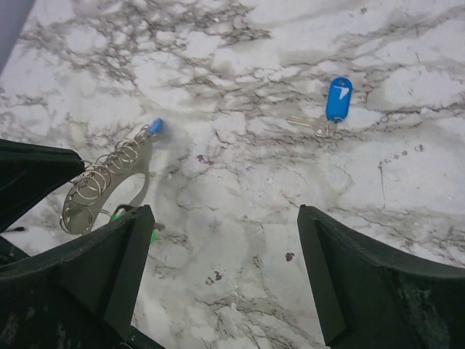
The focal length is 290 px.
Which direction, left or right, aligns the end effector with the blue key located at <339, 96>?
right

Compute the distance along the gripper's forward axis from the finger tips to the blue key located at <339, 96>. Give it in mm.
168 mm

